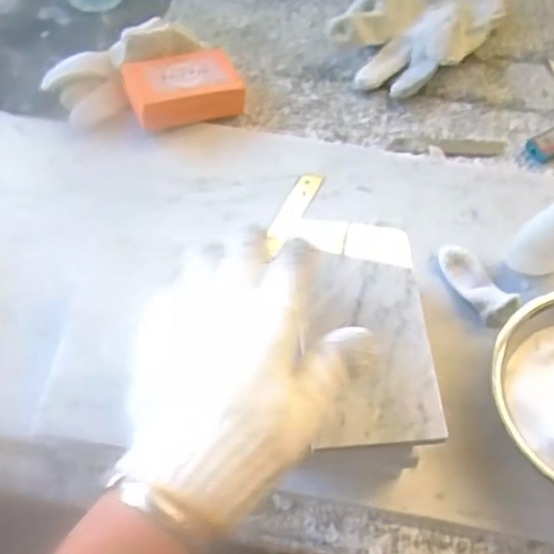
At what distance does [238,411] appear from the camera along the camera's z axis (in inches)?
12.38

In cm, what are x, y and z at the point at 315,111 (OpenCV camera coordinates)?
(3.5, -14.8, 64.6)

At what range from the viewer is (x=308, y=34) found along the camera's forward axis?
0.691m

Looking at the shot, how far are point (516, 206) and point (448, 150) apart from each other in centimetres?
8.1

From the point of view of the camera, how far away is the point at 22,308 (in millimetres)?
528

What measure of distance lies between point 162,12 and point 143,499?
21.65 inches

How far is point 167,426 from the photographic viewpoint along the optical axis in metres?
0.325

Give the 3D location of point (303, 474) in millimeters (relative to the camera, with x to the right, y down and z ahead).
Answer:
(18, 130, 459)

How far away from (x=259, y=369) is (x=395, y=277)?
0.488ft

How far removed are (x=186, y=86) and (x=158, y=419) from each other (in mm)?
358

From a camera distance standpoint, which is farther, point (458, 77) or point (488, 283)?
point (458, 77)

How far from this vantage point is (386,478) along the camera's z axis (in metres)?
0.455

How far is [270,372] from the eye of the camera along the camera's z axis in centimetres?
32.7

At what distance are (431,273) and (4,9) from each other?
48.6 cm

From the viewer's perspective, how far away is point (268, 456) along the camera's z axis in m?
0.312

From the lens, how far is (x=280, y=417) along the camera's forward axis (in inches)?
12.59

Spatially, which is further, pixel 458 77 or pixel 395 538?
pixel 458 77

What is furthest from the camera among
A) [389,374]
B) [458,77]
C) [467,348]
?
[458,77]

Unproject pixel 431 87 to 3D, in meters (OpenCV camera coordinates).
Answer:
(0.142, -0.173, 0.656)

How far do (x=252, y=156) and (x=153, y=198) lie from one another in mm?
94

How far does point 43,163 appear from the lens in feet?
1.996

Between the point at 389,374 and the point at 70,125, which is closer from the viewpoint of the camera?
the point at 389,374

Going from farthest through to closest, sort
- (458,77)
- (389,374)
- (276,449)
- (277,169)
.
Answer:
1. (458,77)
2. (277,169)
3. (389,374)
4. (276,449)
